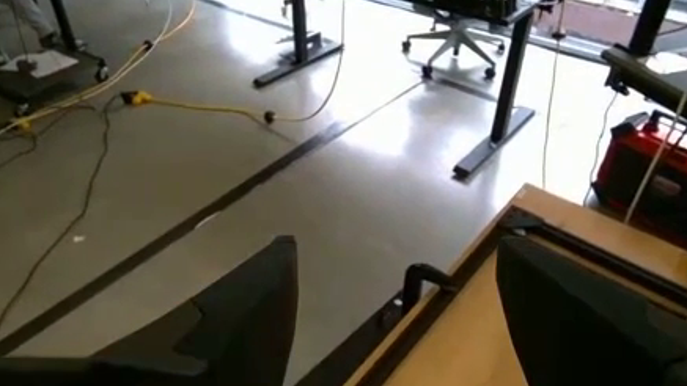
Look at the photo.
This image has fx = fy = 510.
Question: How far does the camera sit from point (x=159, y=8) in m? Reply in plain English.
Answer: Somewhere near 3.9 meters.

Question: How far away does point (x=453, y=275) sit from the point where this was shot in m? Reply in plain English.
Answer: About 0.8 meters from the camera.

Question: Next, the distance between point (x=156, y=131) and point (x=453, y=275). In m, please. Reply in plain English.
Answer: Approximately 2.2 meters.

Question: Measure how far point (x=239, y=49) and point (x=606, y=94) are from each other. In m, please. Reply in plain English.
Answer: About 2.3 meters apart.

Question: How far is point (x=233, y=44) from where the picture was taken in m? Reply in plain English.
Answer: About 3.3 meters.

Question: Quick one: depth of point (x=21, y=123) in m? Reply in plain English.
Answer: The camera is 2.6 meters from point (x=21, y=123).

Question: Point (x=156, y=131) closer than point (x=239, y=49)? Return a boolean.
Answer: true

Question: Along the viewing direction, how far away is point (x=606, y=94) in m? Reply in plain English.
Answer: 2.8 meters.

